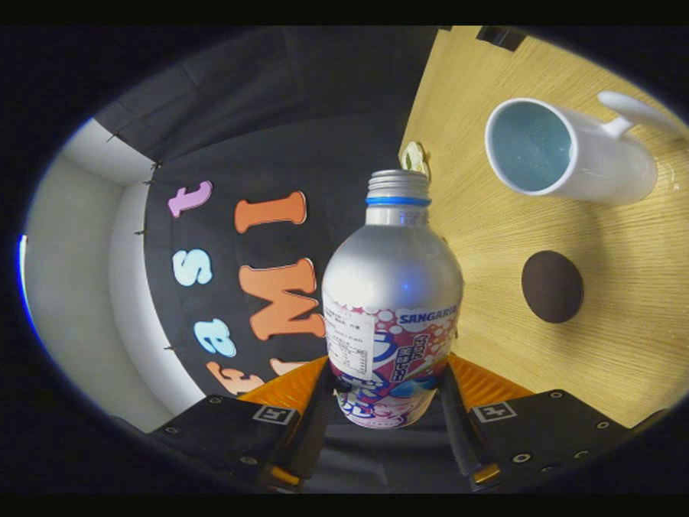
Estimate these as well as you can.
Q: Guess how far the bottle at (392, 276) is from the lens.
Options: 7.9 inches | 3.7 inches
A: 3.7 inches
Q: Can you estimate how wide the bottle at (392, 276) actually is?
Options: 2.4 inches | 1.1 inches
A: 2.4 inches
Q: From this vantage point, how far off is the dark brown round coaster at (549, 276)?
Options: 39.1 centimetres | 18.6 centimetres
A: 18.6 centimetres
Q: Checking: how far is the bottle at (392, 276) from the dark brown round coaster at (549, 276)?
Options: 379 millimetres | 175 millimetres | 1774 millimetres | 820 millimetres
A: 175 millimetres
